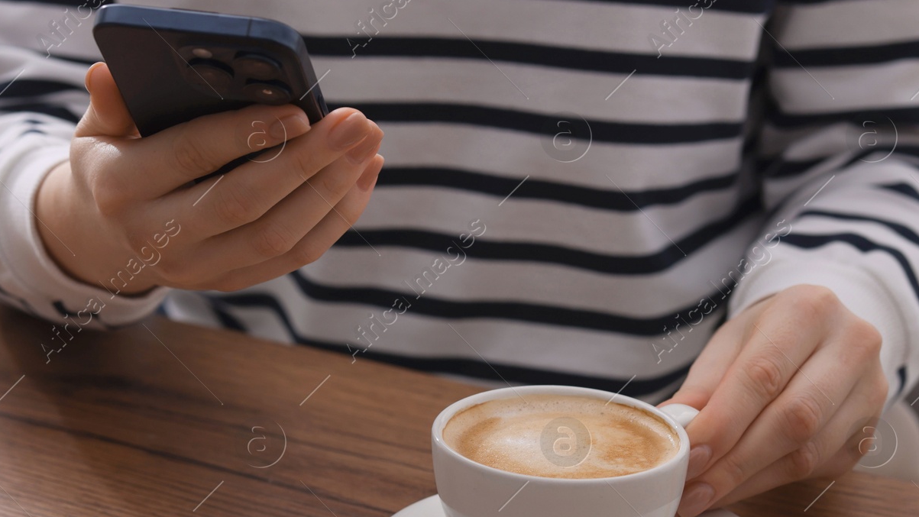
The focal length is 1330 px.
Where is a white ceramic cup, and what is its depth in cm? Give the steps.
Position in the image: (558, 508)
Opposite edges: (443, 508), (675, 508)
Size in the image = 675 - 443 = 232 px
True size ≈ 8.4 cm
Depth = focal length × true size / size in the image = 1330 × 8.4 / 232 = 48.2 cm
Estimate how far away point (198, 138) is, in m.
0.525
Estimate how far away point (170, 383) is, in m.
0.695
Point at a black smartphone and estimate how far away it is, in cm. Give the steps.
Position in the image: (203, 63)
Opposite edges: (101, 51), (315, 78)
Size in the image = √((315 - 101)² + (78 - 51)²) = 216 px
True size ≈ 7.9 cm
Depth = focal length × true size / size in the image = 1330 × 7.9 / 216 = 48.6 cm
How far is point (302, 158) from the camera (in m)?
0.516
